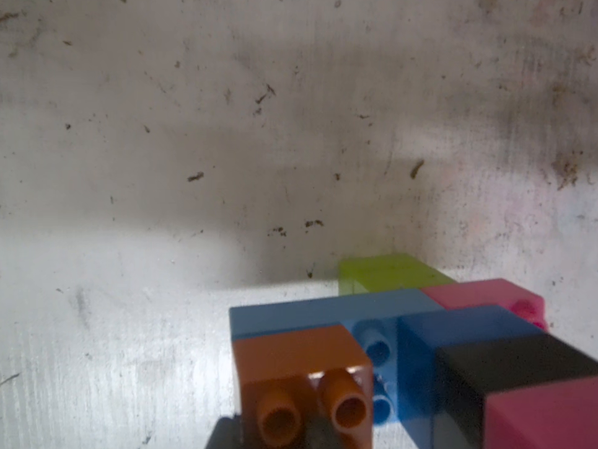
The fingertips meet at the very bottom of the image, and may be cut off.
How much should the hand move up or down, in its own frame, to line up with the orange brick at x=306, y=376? Up 0.017 m.
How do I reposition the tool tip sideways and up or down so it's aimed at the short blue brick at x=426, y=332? Right 0.038 m and up 0.015 m.
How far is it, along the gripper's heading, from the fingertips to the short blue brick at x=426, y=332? 0.017 m.
